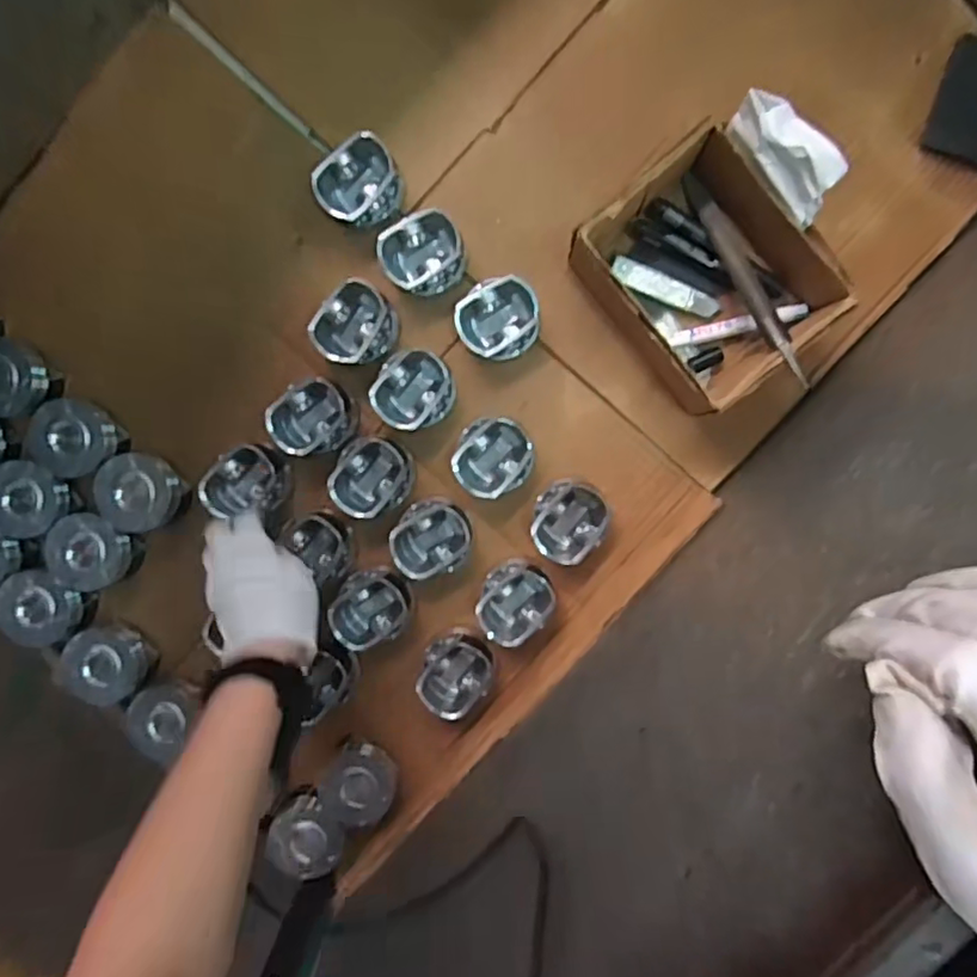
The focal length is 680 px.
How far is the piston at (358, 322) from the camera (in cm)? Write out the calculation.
Opposite edges: (387, 298), (325, 360)
True size ≈ 8.3 cm
Apparent size = √((387 − 325)² + (360 − 298)²) = 88 px
Distance from the camera = focal length × true size / apparent size = 680 × 8.3 / 88 = 64.1 cm
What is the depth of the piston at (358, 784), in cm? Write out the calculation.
Opposite edges: (358, 741), (358, 829)
True size ≈ 9.1 cm
Apparent size = 829 − 741 = 88 px
Distance from the camera = focal length × true size / apparent size = 680 × 9.1 / 88 = 70.3 cm
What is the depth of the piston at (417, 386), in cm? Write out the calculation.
Opposite edges: (368, 391), (456, 391)
True size ≈ 8.5 cm
Apparent size = 456 − 368 = 88 px
Distance from the camera = focal length × true size / apparent size = 680 × 8.5 / 88 = 65.7 cm
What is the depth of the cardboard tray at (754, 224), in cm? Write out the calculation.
Opposite edges: (627, 190), (777, 371)
True size ≈ 20.9 cm
Apparent size = √((777 − 627)² + (371 − 190)²) = 235 px
Distance from the camera = focal length × true size / apparent size = 680 × 20.9 / 235 = 60.5 cm
